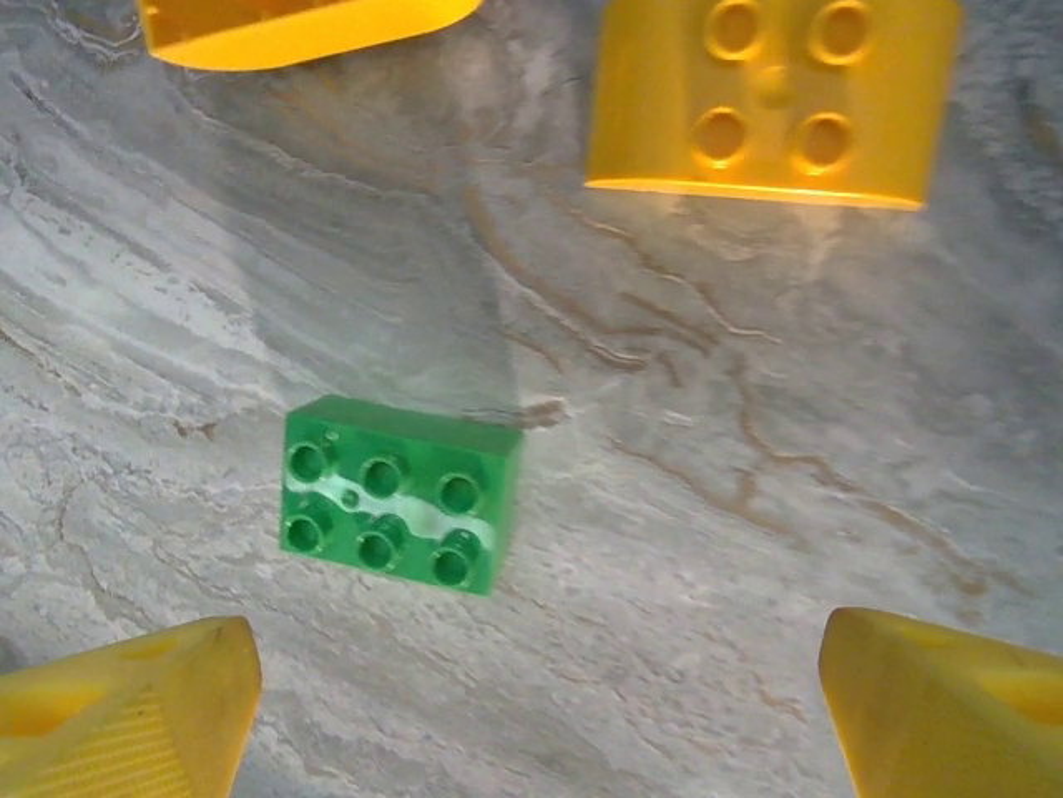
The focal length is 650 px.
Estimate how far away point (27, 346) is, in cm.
16.4
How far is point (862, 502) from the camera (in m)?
0.14
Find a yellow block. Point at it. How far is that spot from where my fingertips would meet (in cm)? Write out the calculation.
Where the fingertips would meet: pixel (541, 645), depth ≈ 9.3 cm
Yellow block: pixel (773, 100), depth ≈ 10.4 cm
Forward = object depth - fingertip depth = 10.4 - 9.3 = 1.1 cm
Right of the fingertips ≈ 3.8 cm
Down from the fingertips ≈ -8.4 cm
Distance = sqrt(forward^2 + right^2 + down^2) = sqrt(1.1^2 + 3.8^2 + (-8.4)^2) = 9.3 cm
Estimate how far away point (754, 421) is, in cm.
13.6
